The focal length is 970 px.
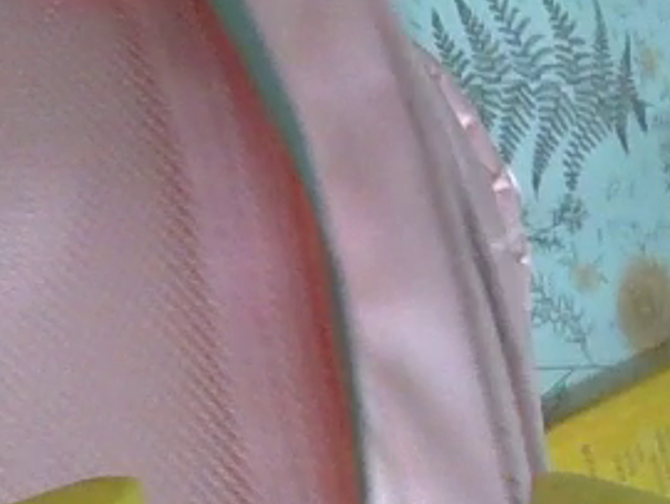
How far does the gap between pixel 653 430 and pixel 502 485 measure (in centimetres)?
24.7

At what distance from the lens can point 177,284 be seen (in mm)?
174

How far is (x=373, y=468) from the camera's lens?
0.18 m

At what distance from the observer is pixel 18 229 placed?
0.17 meters

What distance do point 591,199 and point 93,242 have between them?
1.021 ft

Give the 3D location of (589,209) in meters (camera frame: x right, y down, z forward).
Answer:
(0.114, -0.019, 0.436)

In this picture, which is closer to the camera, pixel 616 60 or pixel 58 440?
pixel 58 440

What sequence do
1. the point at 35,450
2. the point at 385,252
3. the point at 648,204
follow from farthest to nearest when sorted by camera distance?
the point at 648,204
the point at 385,252
the point at 35,450

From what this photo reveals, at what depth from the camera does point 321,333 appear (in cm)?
18.0

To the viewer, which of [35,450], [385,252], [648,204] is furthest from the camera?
[648,204]

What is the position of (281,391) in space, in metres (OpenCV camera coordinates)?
(-0.010, 0.025, 0.179)

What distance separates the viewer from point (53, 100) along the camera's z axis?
0.540 ft

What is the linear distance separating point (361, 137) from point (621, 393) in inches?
10.67

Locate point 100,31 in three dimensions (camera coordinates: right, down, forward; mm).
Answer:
(-42, -40, 170)

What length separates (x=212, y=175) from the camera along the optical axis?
174mm

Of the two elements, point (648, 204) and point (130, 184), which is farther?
point (648, 204)

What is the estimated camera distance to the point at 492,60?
41.4 centimetres

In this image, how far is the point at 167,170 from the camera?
172 mm

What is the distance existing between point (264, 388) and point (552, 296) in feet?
0.85

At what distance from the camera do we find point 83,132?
0.17 meters

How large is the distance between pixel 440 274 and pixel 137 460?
0.07 m

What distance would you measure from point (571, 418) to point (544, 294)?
5.3cm

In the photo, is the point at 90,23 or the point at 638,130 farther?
the point at 638,130
